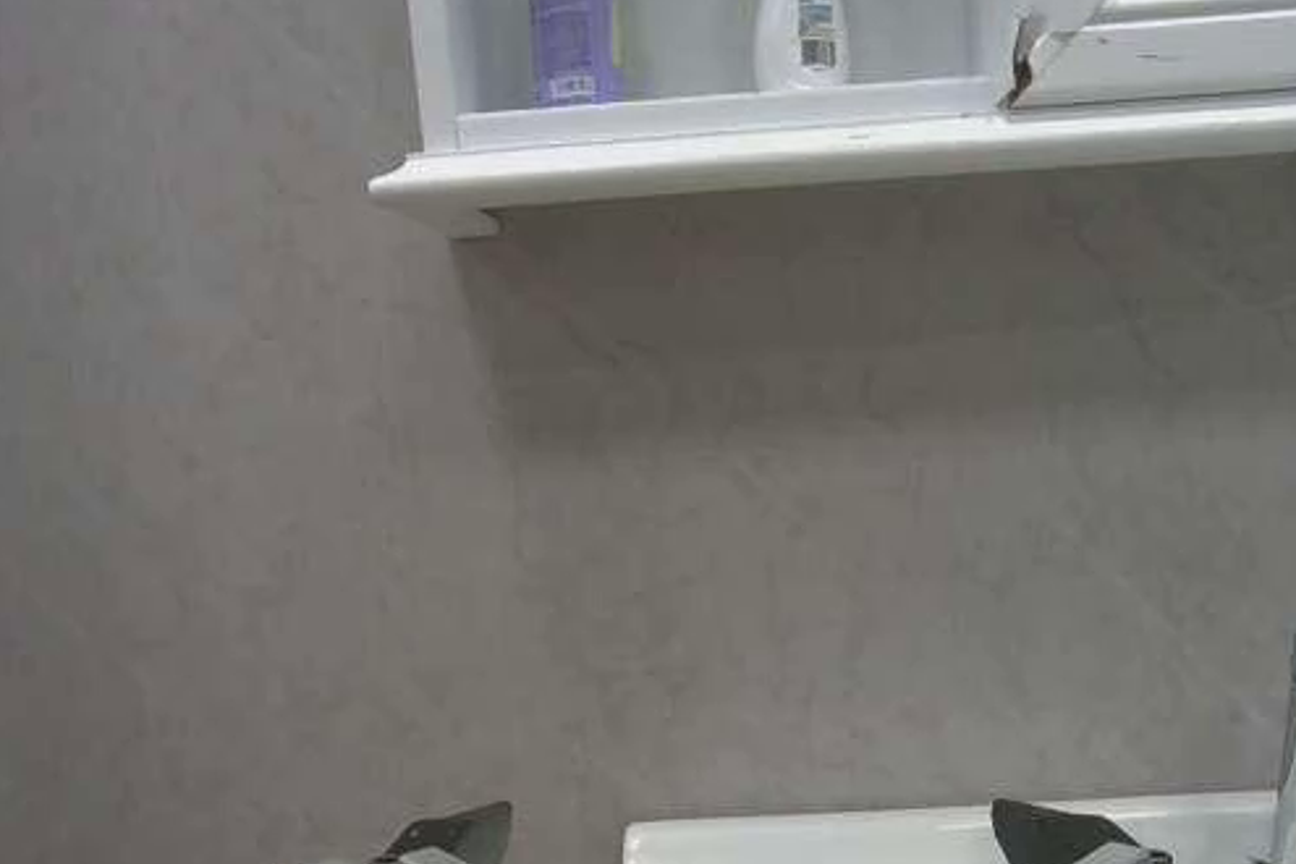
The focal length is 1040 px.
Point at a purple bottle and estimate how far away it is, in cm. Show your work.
Position in the image: (595, 48)
Edges: (531, 25), (615, 19)
Apparent size = √((615 - 531)² + (25 - 19)²) = 84 px
Real size ≈ 4.2 cm
Depth = focal length · real size / apparent size = 1040 · 4.2 / 84 = 52.0 cm
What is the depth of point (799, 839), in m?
0.64
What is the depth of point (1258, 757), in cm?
64.5
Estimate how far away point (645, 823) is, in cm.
65.9
